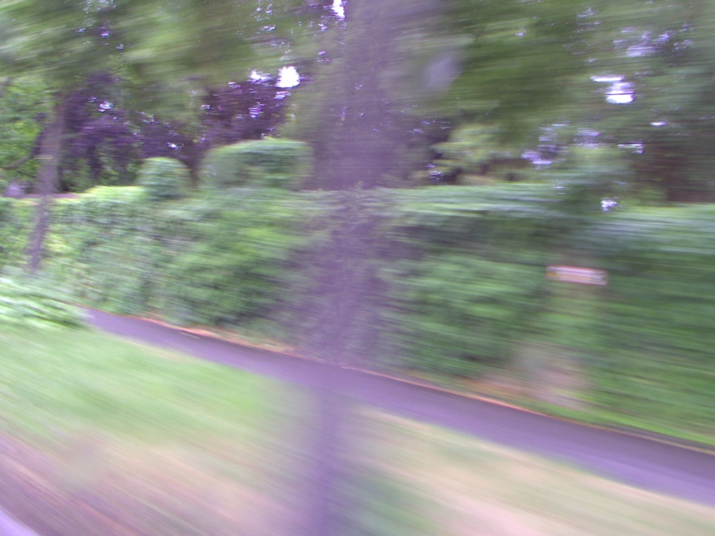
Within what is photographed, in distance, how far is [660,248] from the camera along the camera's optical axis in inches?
223

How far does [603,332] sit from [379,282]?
192 inches

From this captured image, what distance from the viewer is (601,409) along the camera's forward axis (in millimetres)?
5862

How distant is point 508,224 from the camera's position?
6830 mm

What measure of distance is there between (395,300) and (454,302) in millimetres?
1094

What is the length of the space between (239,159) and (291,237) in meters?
2.59

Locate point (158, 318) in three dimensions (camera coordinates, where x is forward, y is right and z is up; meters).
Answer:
(10.29, -4.11, -1.01)

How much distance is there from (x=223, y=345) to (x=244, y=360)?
117cm

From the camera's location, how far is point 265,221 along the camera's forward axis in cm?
907

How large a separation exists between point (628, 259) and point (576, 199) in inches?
37.0

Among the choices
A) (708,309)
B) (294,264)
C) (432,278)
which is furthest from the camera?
(294,264)

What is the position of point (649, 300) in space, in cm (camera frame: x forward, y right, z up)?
(580, 348, -37)

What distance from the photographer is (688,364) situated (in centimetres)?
550

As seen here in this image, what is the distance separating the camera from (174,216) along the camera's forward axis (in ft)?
34.2

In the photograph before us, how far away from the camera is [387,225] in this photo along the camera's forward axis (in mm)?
2201

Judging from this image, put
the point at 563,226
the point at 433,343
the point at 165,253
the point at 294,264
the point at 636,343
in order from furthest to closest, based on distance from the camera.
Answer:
the point at 165,253
the point at 294,264
the point at 433,343
the point at 563,226
the point at 636,343

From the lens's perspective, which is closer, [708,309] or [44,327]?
[708,309]

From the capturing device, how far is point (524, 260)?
6.69 m

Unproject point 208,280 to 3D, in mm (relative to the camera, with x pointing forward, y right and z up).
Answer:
(9081, -2714, -228)

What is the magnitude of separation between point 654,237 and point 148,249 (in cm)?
942

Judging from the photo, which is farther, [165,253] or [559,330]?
[165,253]

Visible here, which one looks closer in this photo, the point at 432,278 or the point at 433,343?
the point at 433,343

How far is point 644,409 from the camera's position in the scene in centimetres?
566
